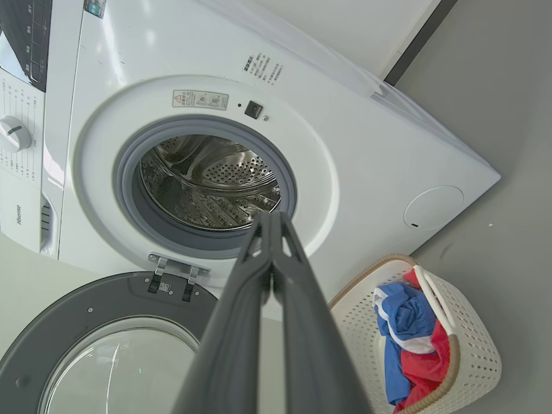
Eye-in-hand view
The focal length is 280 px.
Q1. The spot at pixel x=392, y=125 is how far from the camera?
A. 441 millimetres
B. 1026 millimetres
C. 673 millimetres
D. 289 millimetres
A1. A.

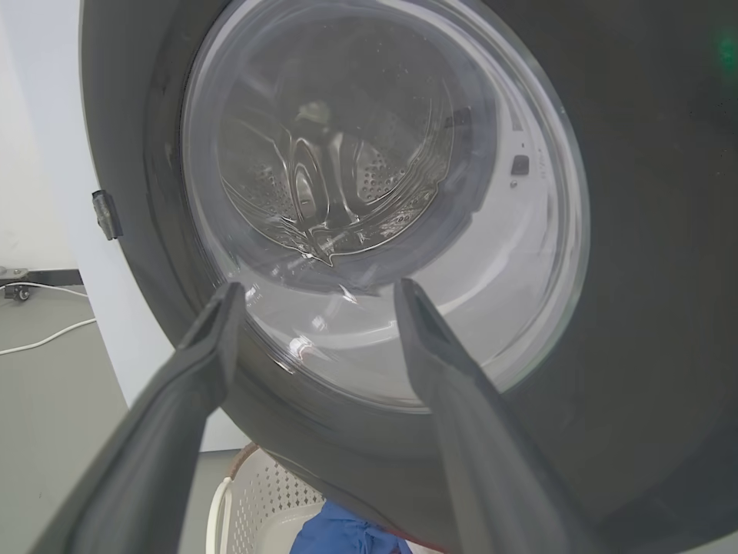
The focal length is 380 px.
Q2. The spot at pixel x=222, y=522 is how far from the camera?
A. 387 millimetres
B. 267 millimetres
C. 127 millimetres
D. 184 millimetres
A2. A.

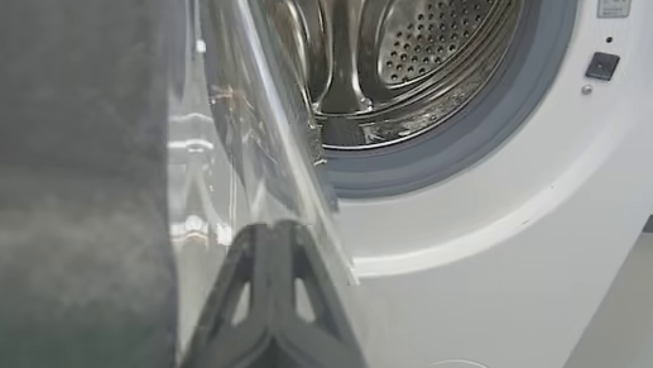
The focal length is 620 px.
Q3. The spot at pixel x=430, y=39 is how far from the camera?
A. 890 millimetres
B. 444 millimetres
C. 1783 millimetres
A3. A.

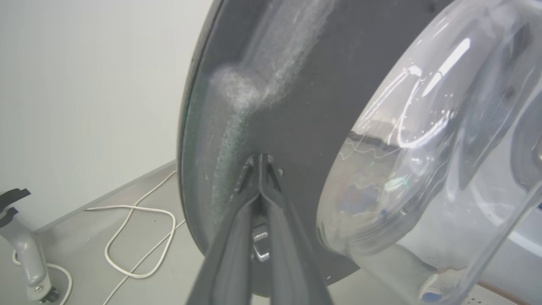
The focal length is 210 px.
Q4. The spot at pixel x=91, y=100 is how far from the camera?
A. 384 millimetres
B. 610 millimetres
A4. B.

